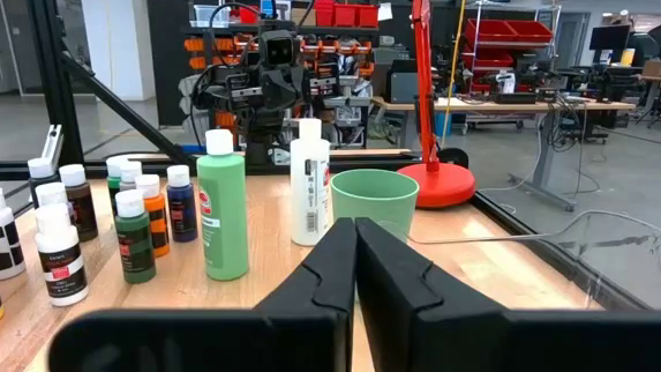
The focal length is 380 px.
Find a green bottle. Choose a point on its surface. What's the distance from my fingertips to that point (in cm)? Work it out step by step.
Where the fingertips would meet: at (352, 231), depth: about 10.9 cm
Green bottle: at (219, 166), depth: about 37.6 cm
Forward = object depth - fingertip depth = 37.6 - 10.9 = 26.7 cm
Right of the fingertips: about -10.8 cm
Down from the fingertips: about -1.9 cm
Distance = sqrt(forward^2 + right^2 + down^2) = sqrt(26.7^2 + (-10.8)^2 + (-1.9)^2) = 28.9 cm
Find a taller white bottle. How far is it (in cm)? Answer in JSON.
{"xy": [309, 147], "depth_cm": 45.1}
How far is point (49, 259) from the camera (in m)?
0.351
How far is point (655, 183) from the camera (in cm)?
319.4
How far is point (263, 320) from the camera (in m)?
0.035
